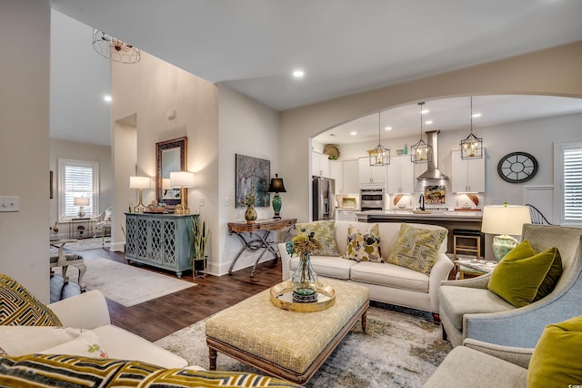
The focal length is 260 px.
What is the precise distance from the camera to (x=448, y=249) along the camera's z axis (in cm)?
479

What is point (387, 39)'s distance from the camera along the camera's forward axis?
2947 millimetres

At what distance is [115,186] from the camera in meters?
5.82

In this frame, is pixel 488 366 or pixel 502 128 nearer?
pixel 488 366

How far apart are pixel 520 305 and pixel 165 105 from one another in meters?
5.61

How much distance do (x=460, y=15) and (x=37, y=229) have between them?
14.0ft

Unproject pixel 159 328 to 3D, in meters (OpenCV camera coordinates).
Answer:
(-1.22, 1.25, 2.40)

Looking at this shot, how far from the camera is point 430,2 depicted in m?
2.38

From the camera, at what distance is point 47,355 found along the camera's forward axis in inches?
20.1

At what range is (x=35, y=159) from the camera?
2086mm

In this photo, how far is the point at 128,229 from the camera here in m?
4.83

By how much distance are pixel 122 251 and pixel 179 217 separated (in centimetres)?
290

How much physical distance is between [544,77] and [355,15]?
2546mm

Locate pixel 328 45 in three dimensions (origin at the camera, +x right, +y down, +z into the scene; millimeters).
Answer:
(449, -1770, 3074)

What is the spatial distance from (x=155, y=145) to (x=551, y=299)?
5656 mm

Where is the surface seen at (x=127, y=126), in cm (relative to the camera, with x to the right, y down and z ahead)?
(-385, -160, 609)

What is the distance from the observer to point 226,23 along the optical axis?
2.70 meters

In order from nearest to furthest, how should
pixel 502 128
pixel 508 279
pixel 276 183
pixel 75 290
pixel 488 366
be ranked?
1. pixel 488 366
2. pixel 508 279
3. pixel 75 290
4. pixel 276 183
5. pixel 502 128

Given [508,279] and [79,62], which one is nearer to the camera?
[508,279]

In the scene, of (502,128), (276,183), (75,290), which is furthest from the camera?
(502,128)

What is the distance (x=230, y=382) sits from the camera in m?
0.43

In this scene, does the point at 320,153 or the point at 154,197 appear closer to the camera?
the point at 154,197

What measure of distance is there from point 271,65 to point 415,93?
7.24 feet
